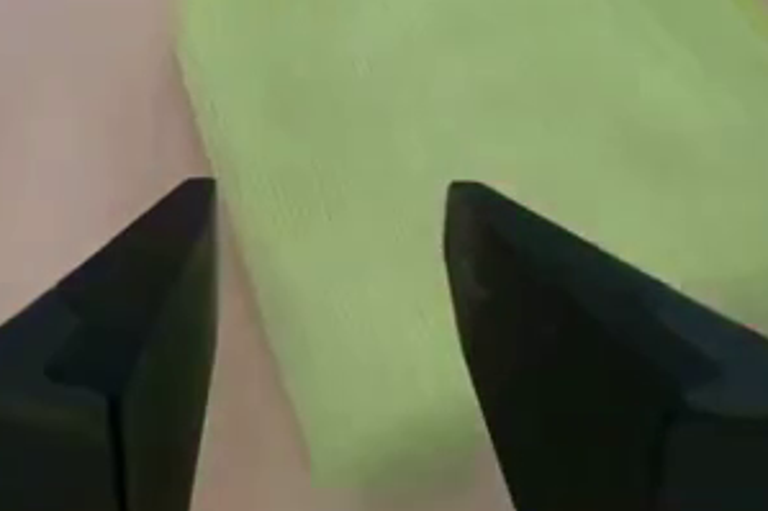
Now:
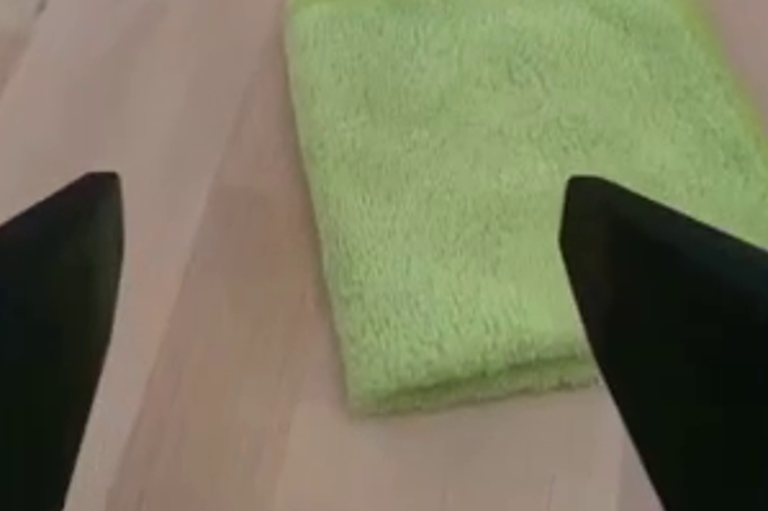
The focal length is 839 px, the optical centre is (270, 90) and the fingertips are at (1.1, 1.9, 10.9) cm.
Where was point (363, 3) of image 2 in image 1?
out of view
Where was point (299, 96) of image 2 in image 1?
[204, 116]
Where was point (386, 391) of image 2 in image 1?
[356, 460]
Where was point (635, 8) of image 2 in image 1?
out of view
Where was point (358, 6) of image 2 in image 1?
out of view
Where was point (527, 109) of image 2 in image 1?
[481, 66]
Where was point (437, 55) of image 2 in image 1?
[362, 27]
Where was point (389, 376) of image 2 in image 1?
[356, 441]
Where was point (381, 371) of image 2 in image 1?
[347, 437]
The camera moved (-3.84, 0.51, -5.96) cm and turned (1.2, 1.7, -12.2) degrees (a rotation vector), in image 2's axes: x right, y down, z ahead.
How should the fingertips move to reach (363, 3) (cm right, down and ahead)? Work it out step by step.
Match in image 1: out of view, so can't triangulate
Estimated depth ~ 30.9 cm
Right of the camera = (x - centre x) * depth / focal length = (363 - 270) * 30.9 / 839 = 3.4 cm
Down from the camera = (y - centre y) * depth / focal length = (3 - 90) * 30.9 / 839 = -3.2 cm
Offset = (right, down, depth) - fingertips = (3.4, -3.2, 30.9) - (1.1, 1.9, 10.9) = (2.3, -5.1, 20.0) cm
If I closed now, would that point be between the fingertips? no
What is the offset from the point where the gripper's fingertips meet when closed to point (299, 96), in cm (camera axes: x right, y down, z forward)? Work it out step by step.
Match in image 1: (204, 116)
Lens distortion: small
With the camera's turn undone = (204, 116) rotated by (-1.2, -1.7, 12.2) degrees = (173, 116)
Parallax in x = 173 - 299 = -126 px
Pixels from centre = 173 - 270 = -97 px
Depth = (focal length * move right - pixels from centre * move ahead) / parallax = (839 * (-3.84) - (-97) * (-5.96)) / (-126) = (-3221.76 - 578.12) / (-126) = -3799.88 / (-126) = 30.2 cm
Right of the camera = (x - centre x) * depth / focal length = (299 - 270) * 30.2 / 839 = 1.0 cm
Down from the camera = (y - centre y) * depth / focal length = (96 - 90) * 30.2 / 839 = 0.2 cm
Offset = (right, down, depth) - fingertips = (1.0, 0.2, 30.2) - (1.1, 1.9, 10.9) = (-0.1, -1.7, 19.3) cm
If I closed now, would that point be between the fingertips? no
